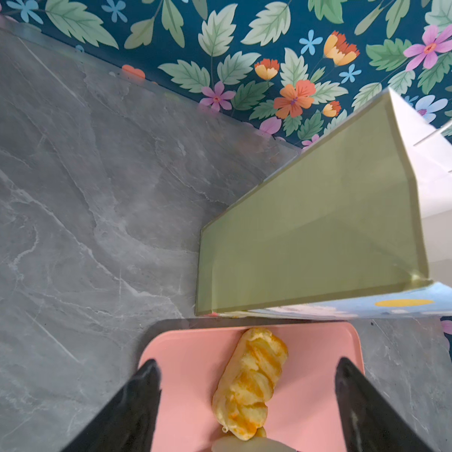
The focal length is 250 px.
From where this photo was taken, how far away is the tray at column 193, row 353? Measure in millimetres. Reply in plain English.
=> Relative to the camera, the tray at column 193, row 353 sits at a depth of 300 mm.
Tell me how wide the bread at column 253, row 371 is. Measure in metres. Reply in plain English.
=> The real width of the bread at column 253, row 371 is roughly 0.062 m.
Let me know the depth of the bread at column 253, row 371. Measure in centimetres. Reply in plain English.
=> The distance from the camera to the bread at column 253, row 371 is 29.6 cm.
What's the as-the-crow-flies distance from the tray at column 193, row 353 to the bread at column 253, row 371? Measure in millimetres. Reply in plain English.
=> Measured point to point, the tray at column 193, row 353 and the bread at column 253, row 371 are 74 mm apart.
